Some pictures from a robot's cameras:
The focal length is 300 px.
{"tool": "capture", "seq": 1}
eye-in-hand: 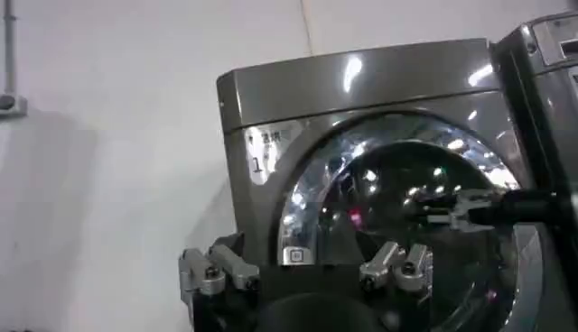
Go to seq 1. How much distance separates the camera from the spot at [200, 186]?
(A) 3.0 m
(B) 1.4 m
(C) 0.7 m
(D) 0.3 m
(B) 1.4 m
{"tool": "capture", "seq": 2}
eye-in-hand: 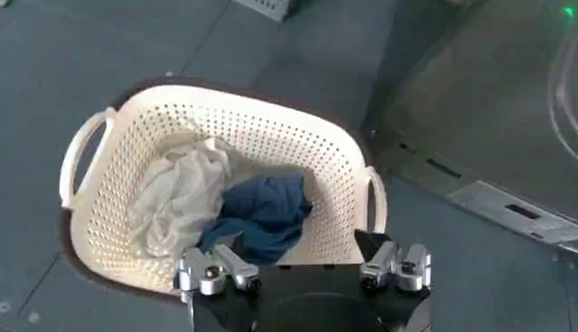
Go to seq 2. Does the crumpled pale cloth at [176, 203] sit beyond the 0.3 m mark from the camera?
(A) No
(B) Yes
(B) Yes
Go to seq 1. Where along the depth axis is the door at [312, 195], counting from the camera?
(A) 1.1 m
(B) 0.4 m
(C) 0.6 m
(C) 0.6 m
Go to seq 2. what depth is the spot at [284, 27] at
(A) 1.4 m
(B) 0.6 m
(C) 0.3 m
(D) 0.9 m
(D) 0.9 m
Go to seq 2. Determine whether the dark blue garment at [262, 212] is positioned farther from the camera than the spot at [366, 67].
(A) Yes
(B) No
(B) No
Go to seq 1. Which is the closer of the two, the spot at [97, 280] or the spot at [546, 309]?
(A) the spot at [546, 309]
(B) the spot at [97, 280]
(A) the spot at [546, 309]
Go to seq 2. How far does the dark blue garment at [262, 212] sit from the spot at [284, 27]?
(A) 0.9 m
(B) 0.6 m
(B) 0.6 m
